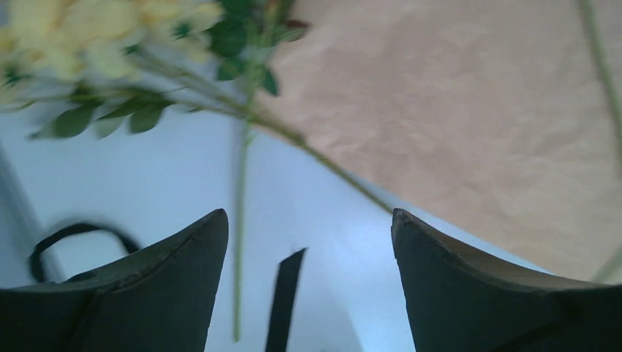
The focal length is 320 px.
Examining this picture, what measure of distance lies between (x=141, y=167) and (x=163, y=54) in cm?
10.8

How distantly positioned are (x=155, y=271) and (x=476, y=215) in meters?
0.349

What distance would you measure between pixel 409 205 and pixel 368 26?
0.185 metres

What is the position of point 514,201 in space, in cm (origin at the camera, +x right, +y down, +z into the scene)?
(22.6, 2.7, 35.0)

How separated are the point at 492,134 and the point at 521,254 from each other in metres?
0.150

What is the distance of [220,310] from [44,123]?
0.820 ft

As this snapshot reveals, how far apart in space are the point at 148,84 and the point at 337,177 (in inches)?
7.87

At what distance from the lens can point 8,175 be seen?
0.294 m

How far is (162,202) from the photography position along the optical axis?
12.31 inches

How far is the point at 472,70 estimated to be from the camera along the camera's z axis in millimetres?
313

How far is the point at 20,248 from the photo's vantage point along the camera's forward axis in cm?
30.9

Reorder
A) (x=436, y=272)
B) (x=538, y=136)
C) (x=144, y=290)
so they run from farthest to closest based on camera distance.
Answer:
(x=538, y=136), (x=436, y=272), (x=144, y=290)

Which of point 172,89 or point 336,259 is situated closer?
point 172,89

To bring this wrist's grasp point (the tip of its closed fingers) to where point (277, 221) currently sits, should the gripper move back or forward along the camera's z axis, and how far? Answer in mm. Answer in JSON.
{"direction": "forward", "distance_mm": 179}

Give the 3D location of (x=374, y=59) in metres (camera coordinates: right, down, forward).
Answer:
(0.059, -0.113, 0.302)

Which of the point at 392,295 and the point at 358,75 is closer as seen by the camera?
the point at 358,75

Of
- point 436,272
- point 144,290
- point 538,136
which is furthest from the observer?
point 538,136

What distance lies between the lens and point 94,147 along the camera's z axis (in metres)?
0.295

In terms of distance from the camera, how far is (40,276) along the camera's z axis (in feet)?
1.036

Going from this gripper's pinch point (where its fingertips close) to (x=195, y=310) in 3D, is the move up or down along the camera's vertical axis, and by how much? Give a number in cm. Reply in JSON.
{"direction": "down", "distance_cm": 2.8}

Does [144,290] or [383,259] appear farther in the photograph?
[383,259]

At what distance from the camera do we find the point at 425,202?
33.7 centimetres

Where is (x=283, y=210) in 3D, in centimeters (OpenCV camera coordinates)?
(-3.0, 3.4, 32.7)

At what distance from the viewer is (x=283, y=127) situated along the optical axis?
0.307m

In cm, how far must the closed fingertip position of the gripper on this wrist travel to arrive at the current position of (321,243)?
19.7

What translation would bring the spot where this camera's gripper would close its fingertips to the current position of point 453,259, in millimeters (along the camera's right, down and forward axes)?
(40, 5, -63)

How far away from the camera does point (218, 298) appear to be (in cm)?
34.0
